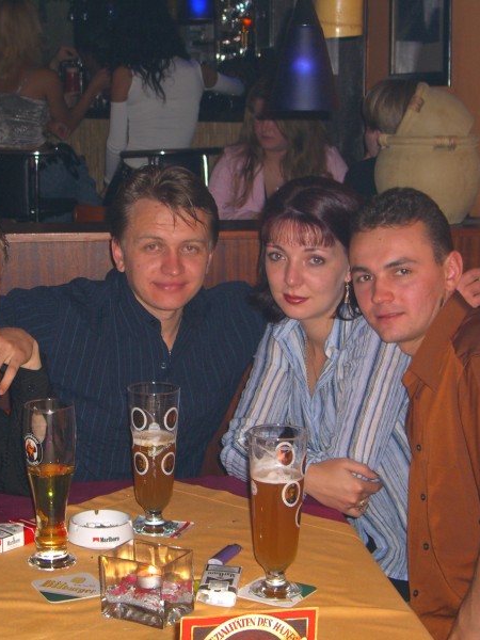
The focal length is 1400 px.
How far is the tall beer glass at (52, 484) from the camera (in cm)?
209.3
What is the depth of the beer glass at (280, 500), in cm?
197.8
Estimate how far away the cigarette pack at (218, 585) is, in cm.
198.8
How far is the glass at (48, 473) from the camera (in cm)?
209.3
